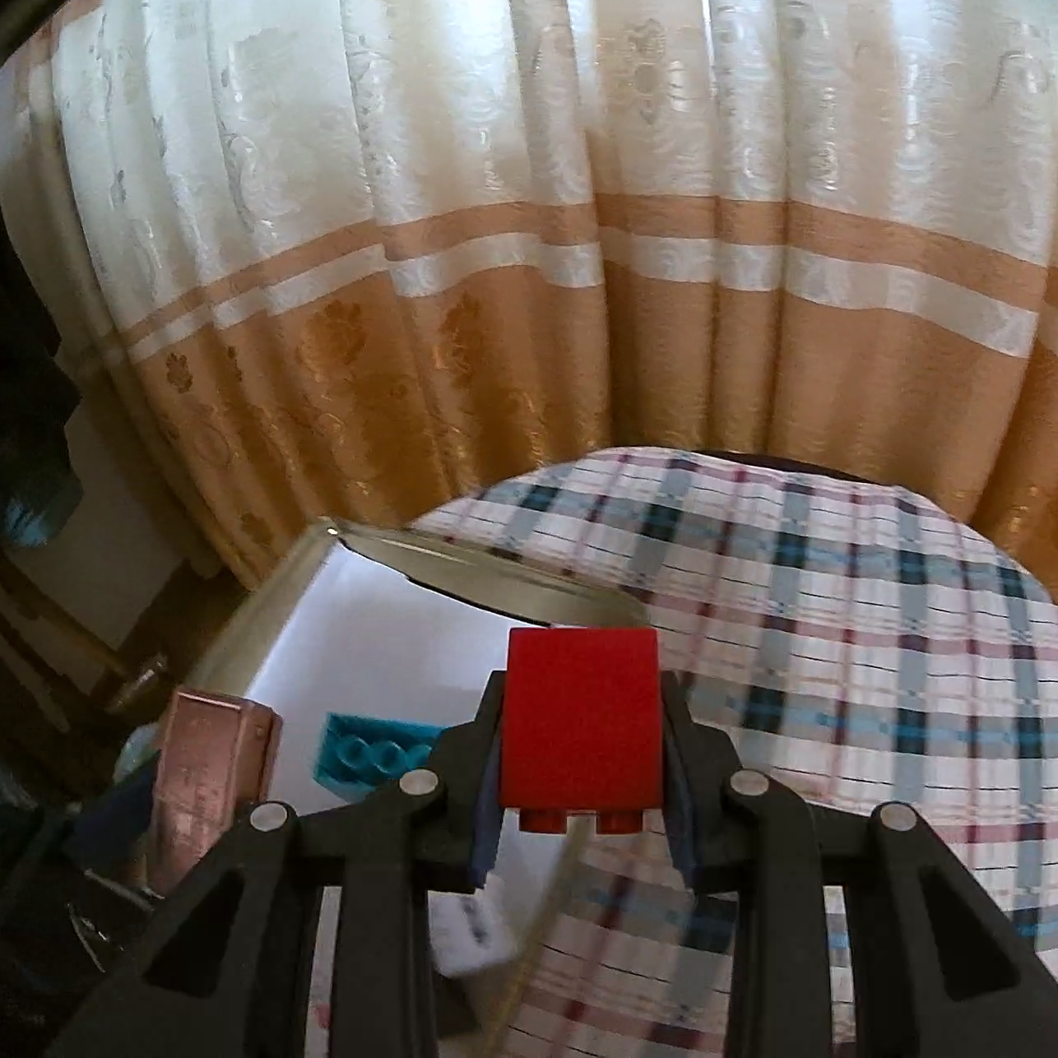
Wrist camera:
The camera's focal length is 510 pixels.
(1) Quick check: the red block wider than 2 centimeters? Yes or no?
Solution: yes
